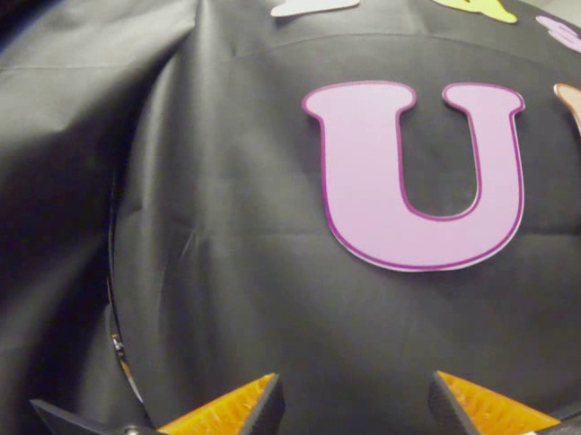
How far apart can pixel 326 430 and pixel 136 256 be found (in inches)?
14.08

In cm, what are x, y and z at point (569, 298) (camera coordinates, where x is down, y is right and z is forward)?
(11.5, 38.2, 25.5)

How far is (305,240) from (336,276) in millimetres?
63

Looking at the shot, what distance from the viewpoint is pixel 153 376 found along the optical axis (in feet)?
0.878

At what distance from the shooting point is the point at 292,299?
347 mm

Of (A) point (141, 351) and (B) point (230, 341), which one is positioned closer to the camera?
(A) point (141, 351)

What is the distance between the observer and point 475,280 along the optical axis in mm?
301

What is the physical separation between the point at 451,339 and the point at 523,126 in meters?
0.360

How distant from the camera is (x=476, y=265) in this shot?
303 millimetres

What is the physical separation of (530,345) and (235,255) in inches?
16.76

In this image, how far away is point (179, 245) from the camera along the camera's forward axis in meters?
0.339

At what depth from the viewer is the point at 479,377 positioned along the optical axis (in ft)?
0.891

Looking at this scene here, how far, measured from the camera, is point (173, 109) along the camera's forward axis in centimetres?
37.2

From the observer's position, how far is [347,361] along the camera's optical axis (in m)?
0.318

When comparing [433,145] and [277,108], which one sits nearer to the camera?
[433,145]

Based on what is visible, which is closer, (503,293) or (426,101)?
(503,293)

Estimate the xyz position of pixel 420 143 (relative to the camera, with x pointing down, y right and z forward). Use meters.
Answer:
(-0.114, 0.160, 0.342)

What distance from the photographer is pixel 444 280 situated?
1.024ft

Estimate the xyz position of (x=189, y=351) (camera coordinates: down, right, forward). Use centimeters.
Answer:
(17.0, -12.9, 30.0)

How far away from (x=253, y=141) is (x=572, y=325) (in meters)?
0.554

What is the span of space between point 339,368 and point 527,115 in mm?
488
